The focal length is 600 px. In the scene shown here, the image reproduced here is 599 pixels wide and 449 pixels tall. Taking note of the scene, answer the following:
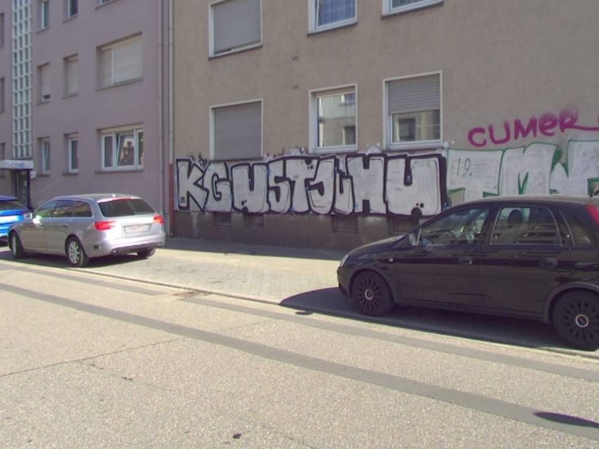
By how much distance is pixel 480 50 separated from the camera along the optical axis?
10.8m

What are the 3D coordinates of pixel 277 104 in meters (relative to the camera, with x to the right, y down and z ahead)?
(-0.55, -2.85, 14.53)

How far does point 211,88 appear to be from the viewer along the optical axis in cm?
1618

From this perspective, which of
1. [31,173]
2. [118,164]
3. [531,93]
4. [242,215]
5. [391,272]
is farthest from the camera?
[31,173]

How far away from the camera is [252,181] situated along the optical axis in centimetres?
1515

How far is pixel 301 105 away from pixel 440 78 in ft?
12.1

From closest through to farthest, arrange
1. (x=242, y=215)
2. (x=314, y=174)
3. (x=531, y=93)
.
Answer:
(x=531, y=93) < (x=314, y=174) < (x=242, y=215)

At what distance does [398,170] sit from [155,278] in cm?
520

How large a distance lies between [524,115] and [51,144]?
18.2 metres

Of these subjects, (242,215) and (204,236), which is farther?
(204,236)

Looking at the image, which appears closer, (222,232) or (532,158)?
(532,158)

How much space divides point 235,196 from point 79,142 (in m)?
8.54

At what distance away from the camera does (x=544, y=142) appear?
1010cm

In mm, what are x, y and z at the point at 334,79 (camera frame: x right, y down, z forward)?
(782, -3153, 13213)

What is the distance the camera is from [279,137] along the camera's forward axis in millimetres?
14485

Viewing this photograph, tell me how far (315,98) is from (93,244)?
18.8 ft

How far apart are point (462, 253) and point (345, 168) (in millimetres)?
6827

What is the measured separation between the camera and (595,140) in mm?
9542

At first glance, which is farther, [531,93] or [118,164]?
[118,164]

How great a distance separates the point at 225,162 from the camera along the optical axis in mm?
15978

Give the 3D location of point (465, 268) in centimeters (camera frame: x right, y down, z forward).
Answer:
(178, 46, 644)

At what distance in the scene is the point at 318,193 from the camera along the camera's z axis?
1370cm

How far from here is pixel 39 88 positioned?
2368cm
